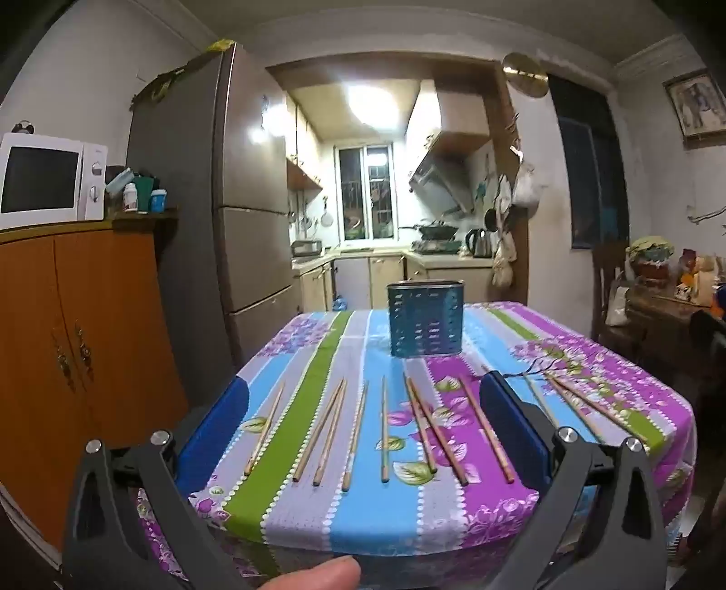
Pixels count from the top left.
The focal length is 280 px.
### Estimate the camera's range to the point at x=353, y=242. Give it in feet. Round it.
12 feet

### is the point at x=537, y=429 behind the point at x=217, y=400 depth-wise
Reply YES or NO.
NO

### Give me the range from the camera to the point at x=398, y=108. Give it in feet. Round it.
8 feet

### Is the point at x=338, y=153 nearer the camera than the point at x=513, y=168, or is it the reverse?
the point at x=513, y=168

